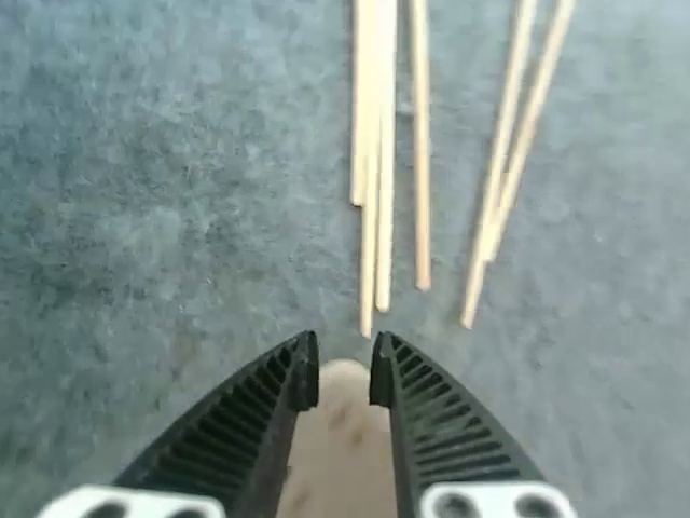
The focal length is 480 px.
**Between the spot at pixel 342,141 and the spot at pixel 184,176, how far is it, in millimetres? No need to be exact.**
Looks like 68 mm.

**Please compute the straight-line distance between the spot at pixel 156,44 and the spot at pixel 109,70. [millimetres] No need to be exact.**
About 20 mm, straight-line.

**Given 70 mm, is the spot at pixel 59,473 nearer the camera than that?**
no

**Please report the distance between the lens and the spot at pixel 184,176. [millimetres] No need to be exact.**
Its depth is about 186 mm.

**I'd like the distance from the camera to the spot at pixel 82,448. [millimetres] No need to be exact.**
178 mm, roughly.

